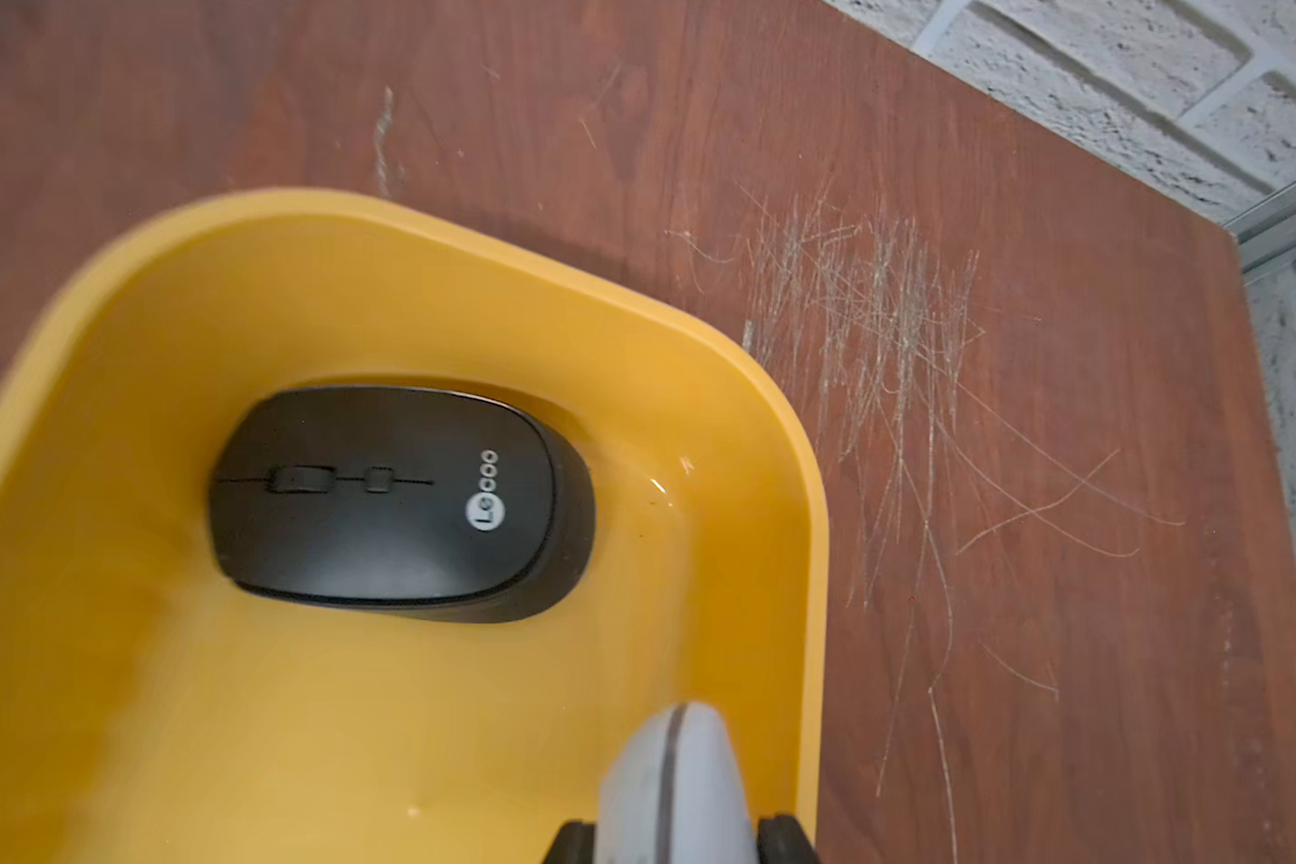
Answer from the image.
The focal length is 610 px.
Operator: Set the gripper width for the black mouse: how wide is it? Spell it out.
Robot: two inches
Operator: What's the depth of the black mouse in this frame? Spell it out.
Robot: six inches
